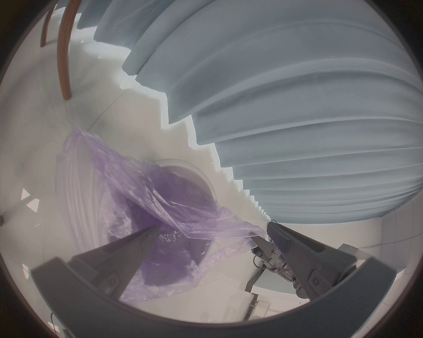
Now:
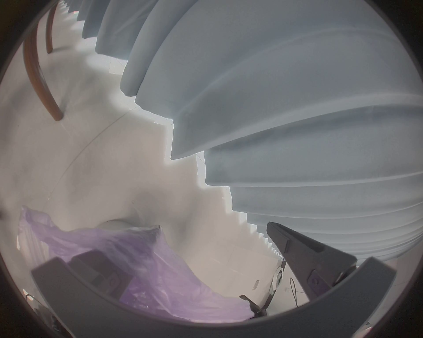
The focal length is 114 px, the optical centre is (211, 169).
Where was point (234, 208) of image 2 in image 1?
[222, 165]
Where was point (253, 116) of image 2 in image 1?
[230, 82]
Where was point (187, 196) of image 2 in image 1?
[183, 155]
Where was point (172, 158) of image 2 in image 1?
[169, 122]
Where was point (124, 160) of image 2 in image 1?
[131, 126]
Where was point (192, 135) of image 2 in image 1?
[187, 100]
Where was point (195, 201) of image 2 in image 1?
[190, 159]
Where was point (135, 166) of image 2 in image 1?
[140, 131]
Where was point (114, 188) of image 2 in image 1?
[126, 150]
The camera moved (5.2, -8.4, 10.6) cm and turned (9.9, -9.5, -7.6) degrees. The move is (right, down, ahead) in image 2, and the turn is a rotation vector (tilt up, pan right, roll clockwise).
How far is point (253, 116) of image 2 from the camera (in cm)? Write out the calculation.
In image 1: (230, 82)
Lens distortion: too large to triangulate
Depth by eye: about 15.3 cm
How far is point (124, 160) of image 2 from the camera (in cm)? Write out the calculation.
In image 1: (131, 126)
Lens distortion: too large to triangulate
Depth by eye: about 26.9 cm
